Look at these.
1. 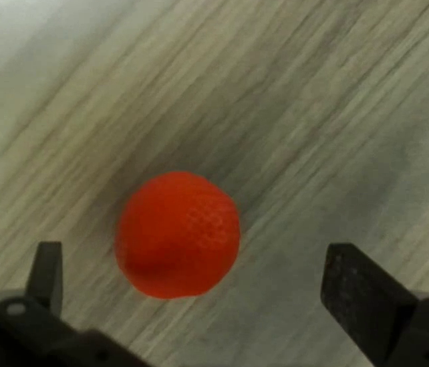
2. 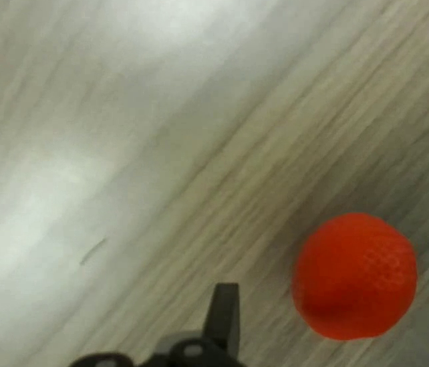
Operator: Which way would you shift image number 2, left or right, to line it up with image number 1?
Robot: Left.
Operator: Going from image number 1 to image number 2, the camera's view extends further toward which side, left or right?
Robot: Left.
